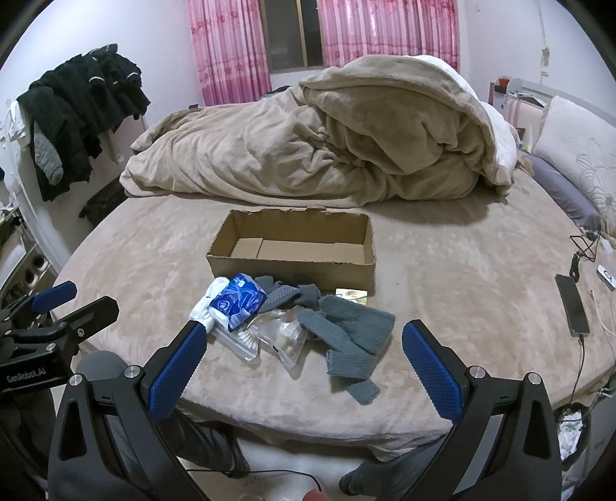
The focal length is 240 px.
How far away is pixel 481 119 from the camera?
1.018 feet

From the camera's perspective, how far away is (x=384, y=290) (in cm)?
35.3

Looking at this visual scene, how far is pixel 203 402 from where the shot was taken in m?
0.260

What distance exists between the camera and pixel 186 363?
86 mm

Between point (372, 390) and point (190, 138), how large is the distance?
0.772 m

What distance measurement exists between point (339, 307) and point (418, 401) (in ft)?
0.524

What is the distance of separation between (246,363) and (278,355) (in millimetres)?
46

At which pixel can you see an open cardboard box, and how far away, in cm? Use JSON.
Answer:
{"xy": [292, 266], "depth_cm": 32.6}

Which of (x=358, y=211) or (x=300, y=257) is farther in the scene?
(x=358, y=211)

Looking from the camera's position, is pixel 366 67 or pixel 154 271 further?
pixel 154 271

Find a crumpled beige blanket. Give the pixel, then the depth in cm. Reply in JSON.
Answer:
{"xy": [327, 142], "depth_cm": 50.8}

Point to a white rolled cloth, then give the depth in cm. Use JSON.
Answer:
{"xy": [206, 304], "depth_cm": 31.4}

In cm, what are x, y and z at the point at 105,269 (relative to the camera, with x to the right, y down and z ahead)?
(-49.2, 4.3, 43.2)

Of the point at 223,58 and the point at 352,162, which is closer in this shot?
the point at 352,162

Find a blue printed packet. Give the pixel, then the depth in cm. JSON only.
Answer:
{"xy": [238, 298], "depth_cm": 30.1}

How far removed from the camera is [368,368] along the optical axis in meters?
0.248

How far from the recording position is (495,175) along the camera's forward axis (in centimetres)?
47.7

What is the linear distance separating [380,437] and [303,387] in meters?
0.123

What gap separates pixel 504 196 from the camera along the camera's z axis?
1.808 feet

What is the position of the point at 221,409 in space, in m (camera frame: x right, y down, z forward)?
(-0.113, 0.214, 0.257)

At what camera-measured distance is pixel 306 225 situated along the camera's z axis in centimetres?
42.4

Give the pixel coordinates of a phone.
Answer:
(573, 304)

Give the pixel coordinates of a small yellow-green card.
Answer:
[352, 295]
